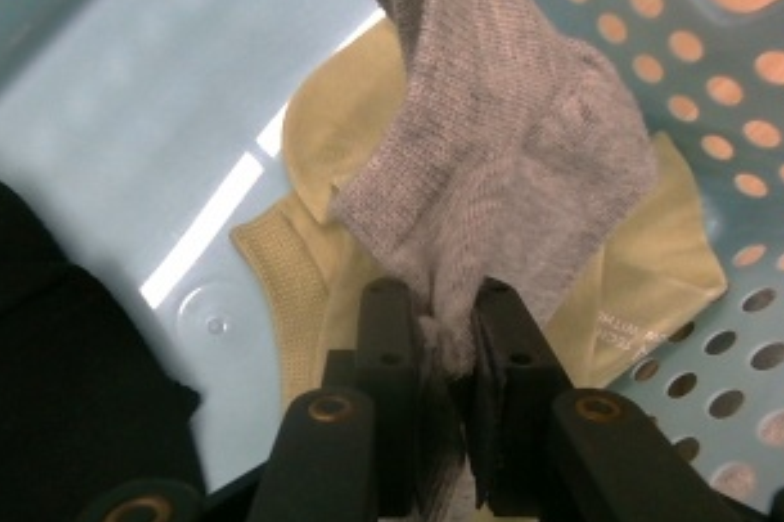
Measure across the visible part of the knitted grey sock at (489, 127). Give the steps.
Real size: about 5.8 cm
Endpoints: (350, 230), (595, 50)
Size in the image = sqrt((595 - 350)^2 + (230 - 50)^2) = 304 px
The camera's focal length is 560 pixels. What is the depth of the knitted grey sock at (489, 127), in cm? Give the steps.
Distance from the camera = focal length * real size / size in the image = 560 * 5.8 / 304 = 10.7 cm
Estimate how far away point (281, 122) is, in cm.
16.3
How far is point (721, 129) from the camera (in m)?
0.150
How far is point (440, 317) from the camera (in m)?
0.100
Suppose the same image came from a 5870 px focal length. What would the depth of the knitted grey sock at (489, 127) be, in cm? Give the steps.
Distance from the camera = focal length * real size / size in the image = 5870 * 5.8 / 304 = 112.0 cm
